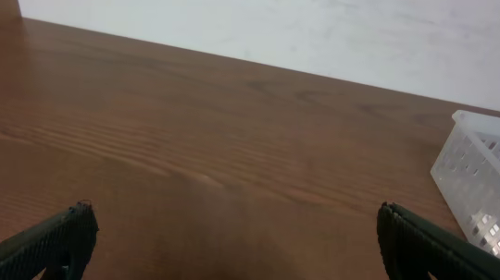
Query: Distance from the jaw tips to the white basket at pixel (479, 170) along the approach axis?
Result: approx. 17.2 cm
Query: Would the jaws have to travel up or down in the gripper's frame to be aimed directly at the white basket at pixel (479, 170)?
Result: down
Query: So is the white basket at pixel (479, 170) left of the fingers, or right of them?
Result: right
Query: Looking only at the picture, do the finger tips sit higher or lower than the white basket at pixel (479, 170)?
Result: lower
